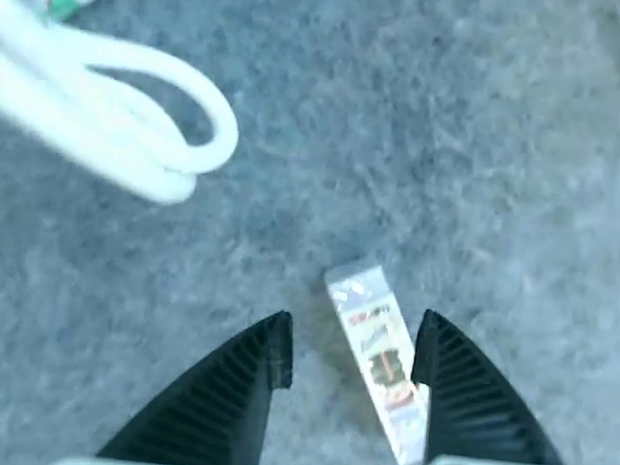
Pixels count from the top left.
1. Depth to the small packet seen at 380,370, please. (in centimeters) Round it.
14 centimeters.
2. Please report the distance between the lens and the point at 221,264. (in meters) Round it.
0.15 meters.
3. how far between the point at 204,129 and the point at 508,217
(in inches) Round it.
4 inches.
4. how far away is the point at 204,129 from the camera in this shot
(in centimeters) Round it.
14 centimeters.
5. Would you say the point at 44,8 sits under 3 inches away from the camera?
No.
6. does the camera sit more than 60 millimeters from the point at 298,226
Yes.
